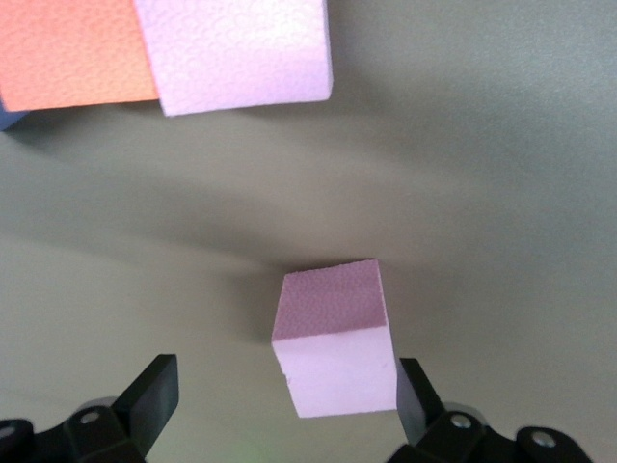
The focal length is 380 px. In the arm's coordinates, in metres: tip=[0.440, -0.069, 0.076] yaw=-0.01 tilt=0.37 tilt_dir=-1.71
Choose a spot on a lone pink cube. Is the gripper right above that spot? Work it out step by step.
Lone pink cube: at (335, 350)
Spot straight below the gripper: (294, 328)
Gap right in the image ≈ 0.021 m
Gap up in the image ≈ -0.008 m
Image right, in the arm's axes = (cos(yaw), sin(yaw)) = (cos(-0.01), sin(-0.01)) = (1.000, -0.010)
Image up, in the arm's axes = (-sin(yaw), cos(yaw)) = (0.010, 1.000)
Move = gap right · image right + gap up · image up = 0.021 · (1.000, -0.010) + (-0.008) · (0.010, 1.000) = (0.021, -0.008) m
Target = tip + move = (0.440, -0.069) + (0.021, -0.008) = (0.461, -0.077) m
Distance to move = √(0.021² + (-0.008)²) = 0.022 m
Lined up (within 0.02 m)? 0.022 ≥ 0.02, so no
